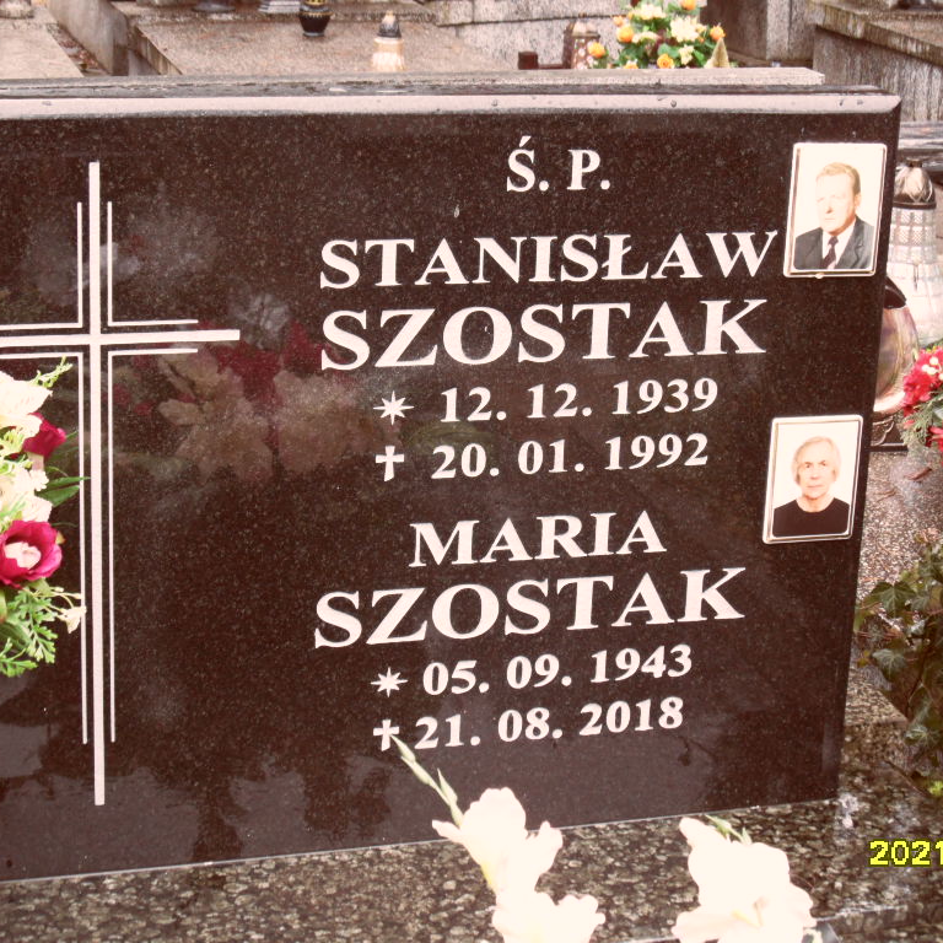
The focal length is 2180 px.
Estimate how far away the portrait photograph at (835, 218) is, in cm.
191.8
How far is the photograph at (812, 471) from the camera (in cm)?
198.7
